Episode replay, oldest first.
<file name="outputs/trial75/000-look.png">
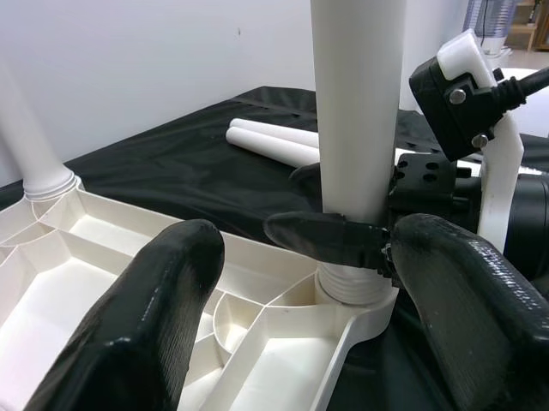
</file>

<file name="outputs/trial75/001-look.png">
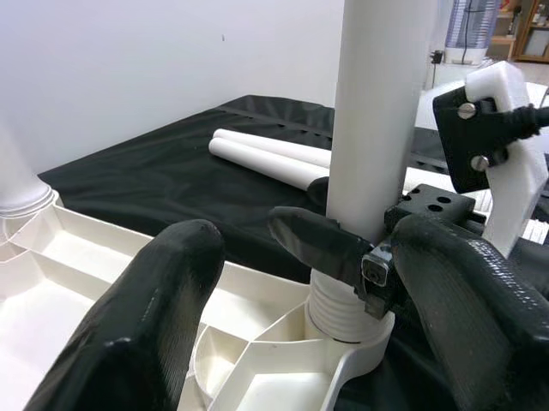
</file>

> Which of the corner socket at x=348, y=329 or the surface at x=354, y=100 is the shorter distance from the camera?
surface at x=354, y=100
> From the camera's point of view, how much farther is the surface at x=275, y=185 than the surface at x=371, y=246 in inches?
8.9
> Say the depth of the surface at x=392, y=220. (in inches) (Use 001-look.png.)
6.8
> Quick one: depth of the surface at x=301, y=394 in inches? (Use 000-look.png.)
7.4
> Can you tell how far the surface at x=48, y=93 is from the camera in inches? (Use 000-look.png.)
17.1
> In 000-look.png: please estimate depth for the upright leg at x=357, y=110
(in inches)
6.2
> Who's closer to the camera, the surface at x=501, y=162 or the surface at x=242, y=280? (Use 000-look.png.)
surface at x=501, y=162
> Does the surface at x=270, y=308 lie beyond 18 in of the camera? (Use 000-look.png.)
no
